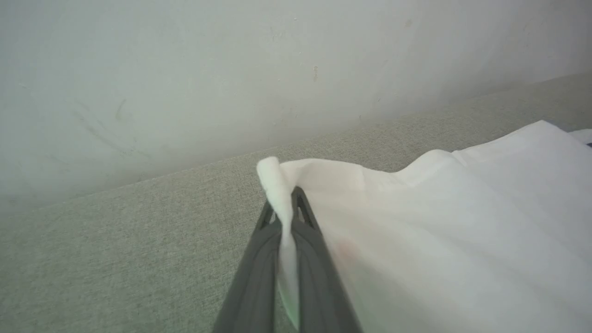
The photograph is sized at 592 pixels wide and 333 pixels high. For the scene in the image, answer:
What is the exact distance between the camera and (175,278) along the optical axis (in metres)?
0.139

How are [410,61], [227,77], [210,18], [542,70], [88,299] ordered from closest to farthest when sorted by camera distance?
[88,299]
[210,18]
[227,77]
[410,61]
[542,70]

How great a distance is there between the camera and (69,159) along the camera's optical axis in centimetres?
27.2

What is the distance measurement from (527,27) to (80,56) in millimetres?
573

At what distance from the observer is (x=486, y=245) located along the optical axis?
0.548 ft

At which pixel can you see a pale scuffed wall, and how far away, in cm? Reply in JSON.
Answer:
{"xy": [184, 69], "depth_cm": 23.4}

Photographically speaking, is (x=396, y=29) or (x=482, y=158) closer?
(x=482, y=158)

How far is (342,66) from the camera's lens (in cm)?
28.7

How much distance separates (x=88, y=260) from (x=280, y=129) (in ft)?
0.821

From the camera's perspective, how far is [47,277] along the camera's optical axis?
0.461 feet

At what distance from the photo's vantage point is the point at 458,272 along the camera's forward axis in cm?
15.3

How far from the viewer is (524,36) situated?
1.095 feet

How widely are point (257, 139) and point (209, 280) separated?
0.227m

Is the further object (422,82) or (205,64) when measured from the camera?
(422,82)

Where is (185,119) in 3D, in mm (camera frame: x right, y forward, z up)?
(-133, 279, 50)

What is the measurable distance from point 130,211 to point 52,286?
0.064 meters

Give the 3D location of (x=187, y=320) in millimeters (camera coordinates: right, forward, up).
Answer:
(-59, 124, -89)

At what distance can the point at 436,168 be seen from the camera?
0.689 ft
